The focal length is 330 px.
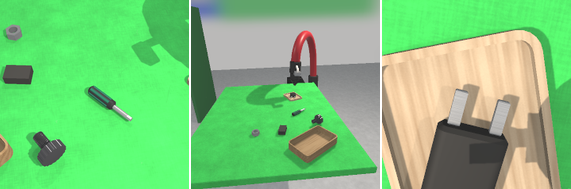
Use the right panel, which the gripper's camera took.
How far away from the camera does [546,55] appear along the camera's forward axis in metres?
0.175

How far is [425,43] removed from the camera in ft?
0.554

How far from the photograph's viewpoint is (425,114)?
173 millimetres

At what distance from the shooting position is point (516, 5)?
0.553 feet

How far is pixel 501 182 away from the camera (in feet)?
0.605

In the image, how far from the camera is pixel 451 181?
0.163 m
